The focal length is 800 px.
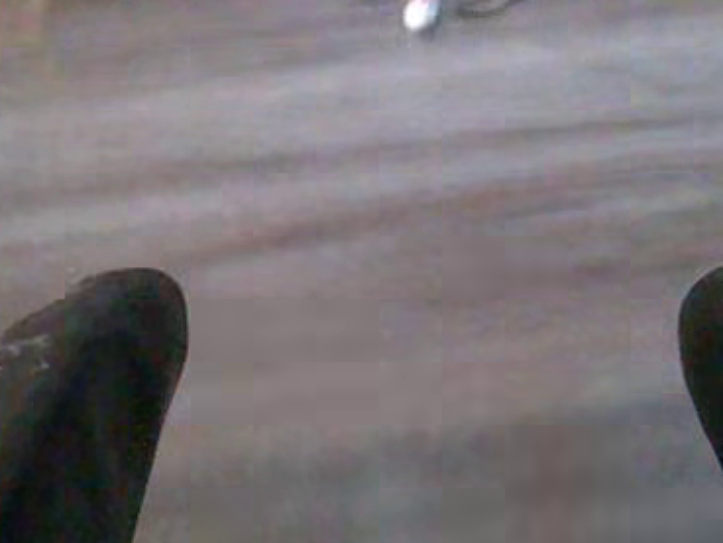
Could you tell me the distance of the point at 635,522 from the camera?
133mm

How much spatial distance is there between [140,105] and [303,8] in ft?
0.37

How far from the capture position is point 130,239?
215mm

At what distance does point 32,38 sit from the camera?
0.35 metres

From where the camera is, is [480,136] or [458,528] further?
[480,136]

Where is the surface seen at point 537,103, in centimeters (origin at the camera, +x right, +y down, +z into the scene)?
(5.9, -5.7, 27.0)

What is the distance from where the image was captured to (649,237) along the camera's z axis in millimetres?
201

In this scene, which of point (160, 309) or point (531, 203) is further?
point (531, 203)

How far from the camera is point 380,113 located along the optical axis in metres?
0.27

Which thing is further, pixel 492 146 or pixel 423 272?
pixel 492 146

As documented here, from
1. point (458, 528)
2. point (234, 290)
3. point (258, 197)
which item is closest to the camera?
point (458, 528)

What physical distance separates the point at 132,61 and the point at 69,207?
0.12 meters

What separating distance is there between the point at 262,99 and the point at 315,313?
0.13 metres

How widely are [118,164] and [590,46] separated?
0.18m

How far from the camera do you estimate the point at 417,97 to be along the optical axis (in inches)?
11.02

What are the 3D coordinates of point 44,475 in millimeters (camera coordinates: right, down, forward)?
(-26, 17, 66)

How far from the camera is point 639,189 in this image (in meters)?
0.22

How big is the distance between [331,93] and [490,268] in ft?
0.39

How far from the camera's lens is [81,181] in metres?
0.24

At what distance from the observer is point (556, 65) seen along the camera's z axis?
0.30m

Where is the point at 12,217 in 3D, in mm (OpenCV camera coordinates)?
(-98, -15, 228)

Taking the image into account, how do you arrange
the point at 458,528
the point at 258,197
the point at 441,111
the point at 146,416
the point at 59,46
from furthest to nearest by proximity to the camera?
the point at 59,46, the point at 441,111, the point at 258,197, the point at 458,528, the point at 146,416

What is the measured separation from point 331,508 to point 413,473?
1.6 centimetres
